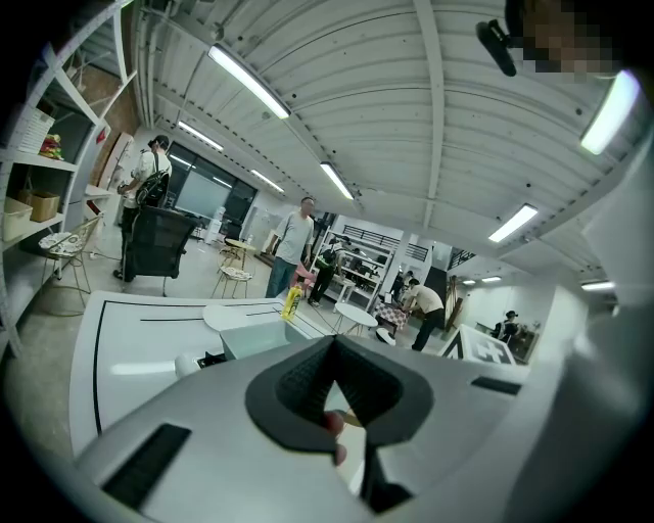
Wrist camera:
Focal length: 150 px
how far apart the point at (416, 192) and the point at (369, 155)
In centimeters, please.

114.6

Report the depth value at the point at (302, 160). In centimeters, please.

307.4

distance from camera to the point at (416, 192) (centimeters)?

257.0

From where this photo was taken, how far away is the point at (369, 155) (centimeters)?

220.6

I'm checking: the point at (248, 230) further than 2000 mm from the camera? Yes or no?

Yes.

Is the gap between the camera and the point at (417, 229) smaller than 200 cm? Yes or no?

No.

